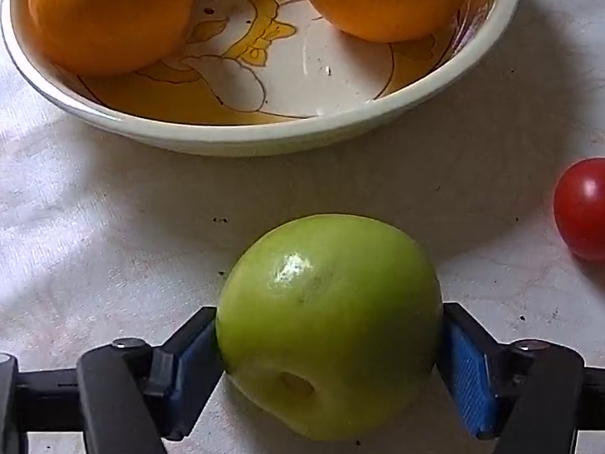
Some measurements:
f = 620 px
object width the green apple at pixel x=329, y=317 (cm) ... 4.8
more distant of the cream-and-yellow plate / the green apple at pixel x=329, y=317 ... cream-and-yellow plate
